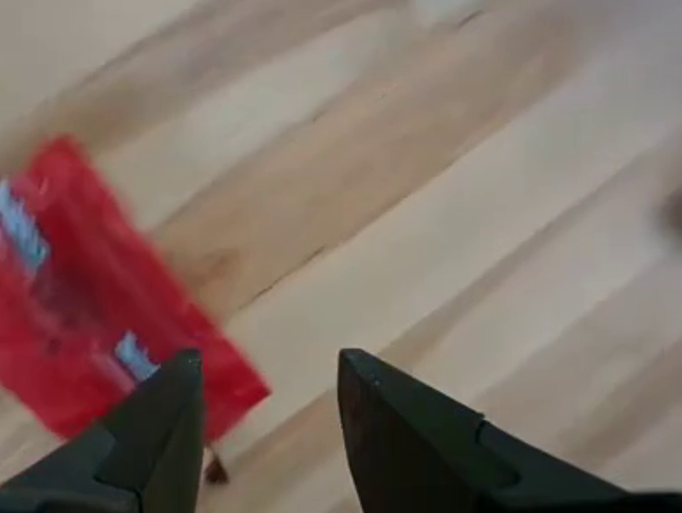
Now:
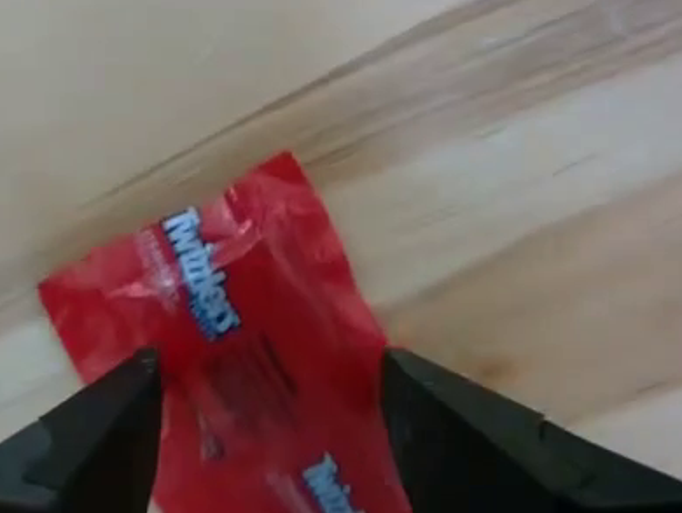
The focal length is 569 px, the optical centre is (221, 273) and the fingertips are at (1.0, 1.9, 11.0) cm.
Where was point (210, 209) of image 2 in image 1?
[17, 176]
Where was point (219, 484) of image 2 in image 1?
[58, 370]
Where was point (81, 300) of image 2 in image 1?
out of view
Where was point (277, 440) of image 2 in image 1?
[92, 330]
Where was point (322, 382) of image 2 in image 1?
[115, 285]
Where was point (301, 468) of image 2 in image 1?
[113, 345]
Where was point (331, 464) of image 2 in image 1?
[132, 336]
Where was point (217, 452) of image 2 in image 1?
[53, 348]
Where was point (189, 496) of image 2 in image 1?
[41, 382]
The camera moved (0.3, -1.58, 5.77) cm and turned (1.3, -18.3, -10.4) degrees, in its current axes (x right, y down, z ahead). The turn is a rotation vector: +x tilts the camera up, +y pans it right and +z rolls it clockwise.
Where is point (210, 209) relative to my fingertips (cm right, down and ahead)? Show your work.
Match in image 1: (17, 176)
Lens distortion: small
With the camera's turn undone = (17, 176) rotated by (-1.3, 18.3, 10.4) degrees = (224, 177)
Shift in y = 177 − 209 = -32 px
Pixels from centre = 177 − 273 = -96 px
Depth = (focal length × move down − pixels from centre × move ahead) / shift = (569 × (-1.58) − (-96) × 5.77) / (-32) = (-899.02 − (-553.92)) / (-32) = -345.1 / (-32) = 10.8 cm
Right of the camera = (x − centre x) × depth / focal length = (210 − 221) × 10.8 / 569 = -0.2 cm
Down from the camera = (y − centre y) × depth / focal length = (209 − 273) × 10.8 / 569 = -1.2 cm
Offset = (right, down, depth) − fingertips = (-0.2, -1.2, 10.8) − (1.0, 1.9, 11.0) = (-1.2, -3.1, -0.2) cm
Between the fingers? no
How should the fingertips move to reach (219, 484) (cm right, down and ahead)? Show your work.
Match in image 1: (58, 370)
Lens distortion: small
With the camera's turn undone = (58, 370) rotated by (-1.3, 18.3, 10.4) degrees = (228, 365)
Shift in y = 365 − 484 = -119 px
Pixels from centre = 365 − 273 = 92 px
Depth = (focal length × move down − pixels from centre × move ahead) / shift = (569 × (-1.58) − 92 × 5.77) / (-119) = (-899.02 − 530.84) / (-119) = -1429.86 / (-119) = 12.0 cm
Right of the camera = (x − centre x) × depth / focal length = (219 − 221) × 12.0 / 569 = 0.0 cm
Down from the camera = (y − centre y) × depth / focal length = (484 − 273) × 12.0 / 569 = 4.4 cm
Offset = (right, down, depth) − fingertips = (0.0, 4.4, 12.0) − (1.0, 1.9, 11.0) = (-1.0, 2.5, 1.0) cm
Between the fingers? no
